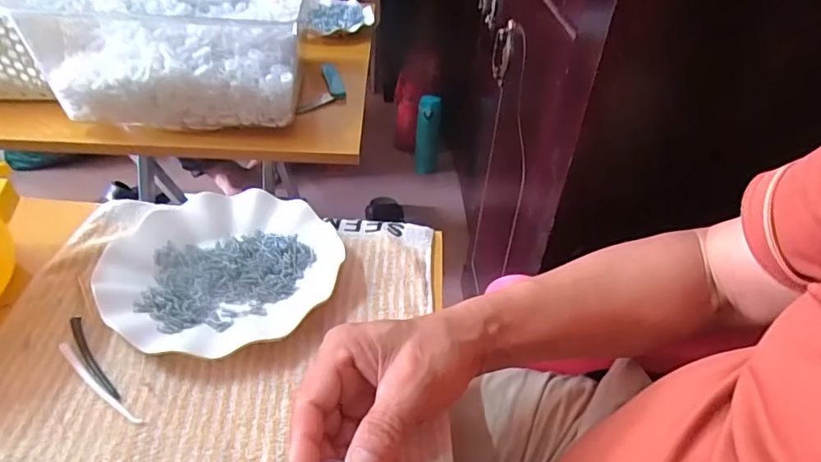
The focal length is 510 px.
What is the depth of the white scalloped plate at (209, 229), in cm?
42.9
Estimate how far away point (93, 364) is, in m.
0.36
